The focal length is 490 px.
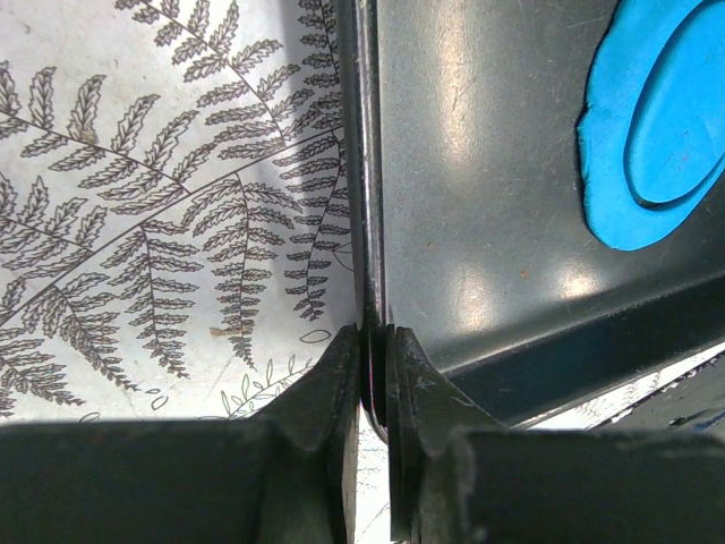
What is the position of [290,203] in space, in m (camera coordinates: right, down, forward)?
(-0.018, -0.017, 0.123)

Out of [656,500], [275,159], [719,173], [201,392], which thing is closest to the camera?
[656,500]

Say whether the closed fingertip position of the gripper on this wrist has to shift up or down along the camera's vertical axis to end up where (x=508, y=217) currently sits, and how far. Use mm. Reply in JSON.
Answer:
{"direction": "up", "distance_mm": 38}

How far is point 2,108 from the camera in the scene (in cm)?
9.3

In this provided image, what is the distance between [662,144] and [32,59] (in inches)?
6.81

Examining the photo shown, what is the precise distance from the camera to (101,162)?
10.3cm

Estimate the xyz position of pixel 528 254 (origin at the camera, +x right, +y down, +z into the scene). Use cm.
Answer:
(5.7, -0.6, 16.3)

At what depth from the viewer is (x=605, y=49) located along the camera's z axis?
0.448ft

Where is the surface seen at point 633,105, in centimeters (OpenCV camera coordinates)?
(8.4, -5.1, 14.5)

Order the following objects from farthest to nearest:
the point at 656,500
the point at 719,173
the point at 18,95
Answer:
the point at 719,173 > the point at 18,95 > the point at 656,500

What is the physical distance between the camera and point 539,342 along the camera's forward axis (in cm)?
18.6

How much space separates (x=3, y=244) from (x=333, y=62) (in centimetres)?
8.0

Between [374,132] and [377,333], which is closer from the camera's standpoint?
[374,132]

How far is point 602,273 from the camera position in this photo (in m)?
0.185

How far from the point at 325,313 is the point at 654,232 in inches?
5.19

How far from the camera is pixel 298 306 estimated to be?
0.139m

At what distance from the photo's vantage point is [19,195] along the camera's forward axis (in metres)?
0.101

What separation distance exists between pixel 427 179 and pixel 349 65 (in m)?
0.044

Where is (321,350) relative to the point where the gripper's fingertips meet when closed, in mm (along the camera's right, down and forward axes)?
(-18, 4, 1)

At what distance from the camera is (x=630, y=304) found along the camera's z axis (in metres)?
0.202

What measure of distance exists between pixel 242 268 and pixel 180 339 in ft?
0.083

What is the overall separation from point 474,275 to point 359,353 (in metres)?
0.057

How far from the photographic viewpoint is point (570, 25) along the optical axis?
13.0 cm

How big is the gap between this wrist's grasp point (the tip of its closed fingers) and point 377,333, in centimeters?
2.4

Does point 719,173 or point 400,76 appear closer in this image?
point 400,76

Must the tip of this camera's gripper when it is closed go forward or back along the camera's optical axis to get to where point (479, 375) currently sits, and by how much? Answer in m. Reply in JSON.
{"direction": "forward", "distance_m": 0.026}
